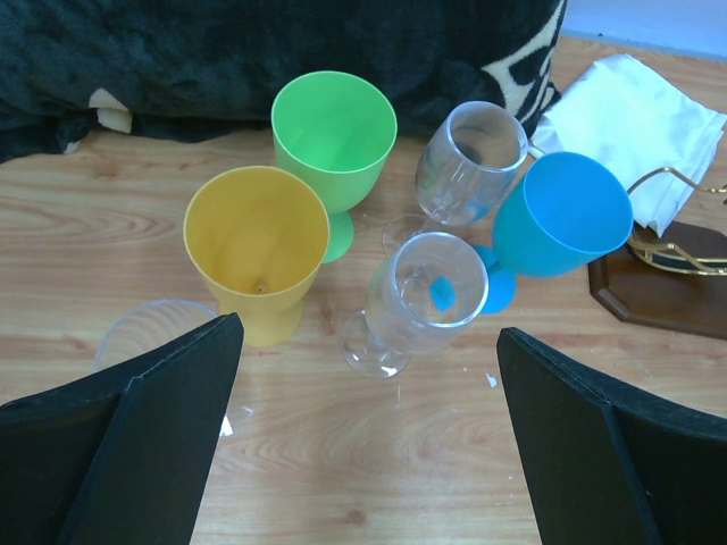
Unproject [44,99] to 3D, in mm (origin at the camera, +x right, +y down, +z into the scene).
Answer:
(-256, -140, 345)

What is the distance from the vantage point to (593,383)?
0.309ft

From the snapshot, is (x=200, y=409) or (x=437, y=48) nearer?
(x=200, y=409)

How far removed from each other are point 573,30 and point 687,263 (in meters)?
0.390

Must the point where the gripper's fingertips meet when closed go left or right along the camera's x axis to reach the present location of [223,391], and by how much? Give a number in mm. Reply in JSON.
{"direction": "left", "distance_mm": 44}

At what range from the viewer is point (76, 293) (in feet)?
1.251

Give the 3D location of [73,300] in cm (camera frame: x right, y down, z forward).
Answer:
(-25.7, 2.0, 37.9)

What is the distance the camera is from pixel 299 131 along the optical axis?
34.1 centimetres

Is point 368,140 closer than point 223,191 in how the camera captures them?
No

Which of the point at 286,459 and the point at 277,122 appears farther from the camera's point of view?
the point at 286,459

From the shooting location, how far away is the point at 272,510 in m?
0.354

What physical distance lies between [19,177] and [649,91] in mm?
733

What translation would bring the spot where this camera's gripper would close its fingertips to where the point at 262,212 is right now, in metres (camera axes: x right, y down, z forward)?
(-0.074, -0.063, 0.160)

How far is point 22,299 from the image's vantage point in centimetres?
37.1

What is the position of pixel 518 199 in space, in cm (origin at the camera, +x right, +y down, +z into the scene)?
(10.3, -5.4, 30.9)

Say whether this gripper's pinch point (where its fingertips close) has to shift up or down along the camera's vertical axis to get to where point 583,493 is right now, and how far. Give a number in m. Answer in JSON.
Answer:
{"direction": "down", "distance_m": 0.025}

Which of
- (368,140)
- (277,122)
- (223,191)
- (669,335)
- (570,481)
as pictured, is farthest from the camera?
(669,335)

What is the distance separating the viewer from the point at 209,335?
0.404ft

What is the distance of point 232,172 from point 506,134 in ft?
0.620

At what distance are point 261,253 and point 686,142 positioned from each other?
1.821 ft

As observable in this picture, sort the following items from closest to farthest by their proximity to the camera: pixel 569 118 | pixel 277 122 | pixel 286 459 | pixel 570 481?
pixel 570 481, pixel 277 122, pixel 286 459, pixel 569 118

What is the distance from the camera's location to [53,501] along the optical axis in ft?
0.213

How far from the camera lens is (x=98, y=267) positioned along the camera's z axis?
0.392 metres

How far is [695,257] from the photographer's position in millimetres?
504

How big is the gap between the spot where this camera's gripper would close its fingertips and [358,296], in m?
0.280

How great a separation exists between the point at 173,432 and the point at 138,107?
0.353 metres

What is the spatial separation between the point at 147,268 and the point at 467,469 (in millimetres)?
340
